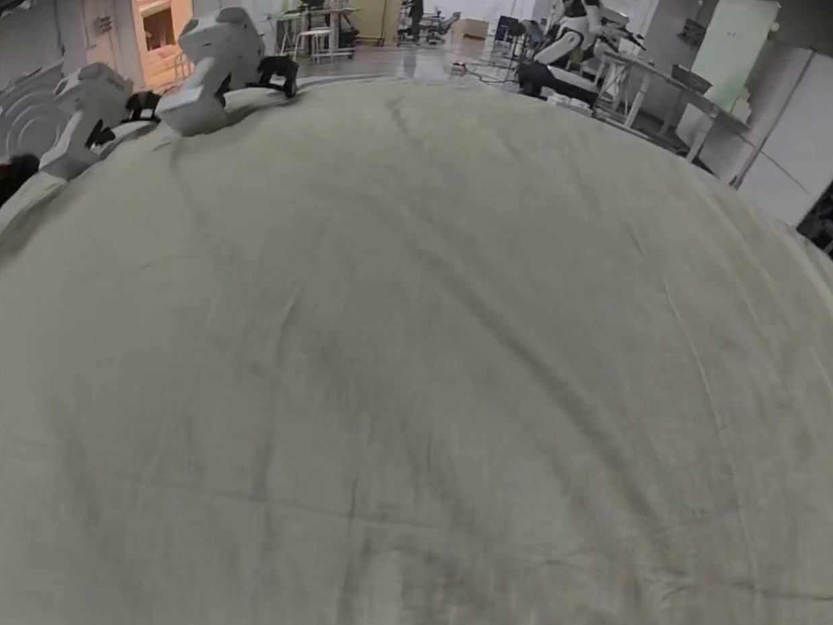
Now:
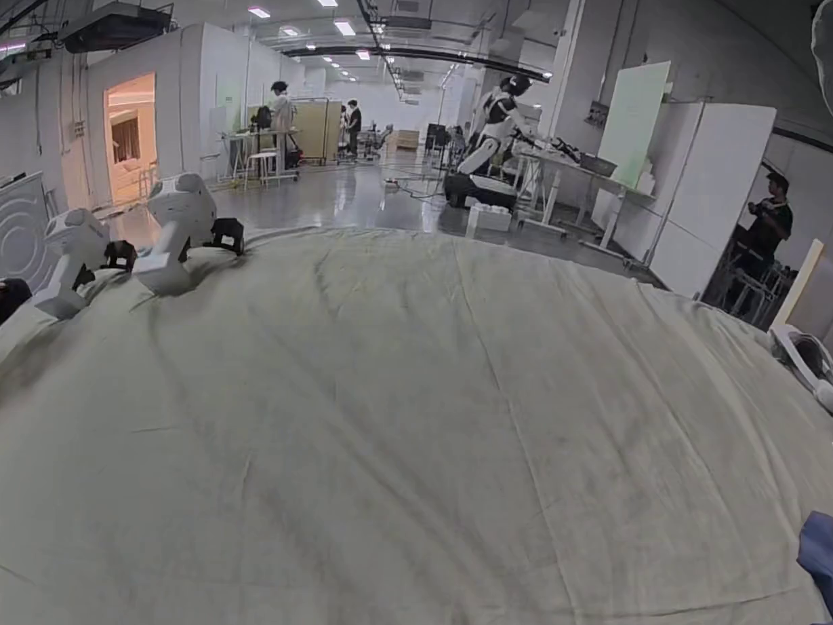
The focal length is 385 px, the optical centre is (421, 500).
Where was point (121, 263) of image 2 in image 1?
[146, 115]
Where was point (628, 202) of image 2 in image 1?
[720, 124]
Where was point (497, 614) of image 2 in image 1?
[677, 581]
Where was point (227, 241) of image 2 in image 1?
[276, 80]
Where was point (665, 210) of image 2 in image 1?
[759, 141]
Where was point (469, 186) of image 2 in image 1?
[546, 76]
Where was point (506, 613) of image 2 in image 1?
[687, 580]
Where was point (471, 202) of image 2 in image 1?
[548, 92]
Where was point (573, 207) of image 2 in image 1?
[657, 118]
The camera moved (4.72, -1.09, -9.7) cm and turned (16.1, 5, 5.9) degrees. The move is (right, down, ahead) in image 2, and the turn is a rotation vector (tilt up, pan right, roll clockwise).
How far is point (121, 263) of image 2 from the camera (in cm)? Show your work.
Match in image 1: (146, 115)
Lens distortion: too large to triangulate
Estimated depth ~ 49.3 cm
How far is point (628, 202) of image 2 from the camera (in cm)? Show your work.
Match in image 1: (720, 124)
Lens distortion: too large to triangulate
Estimated depth ~ 275.2 cm
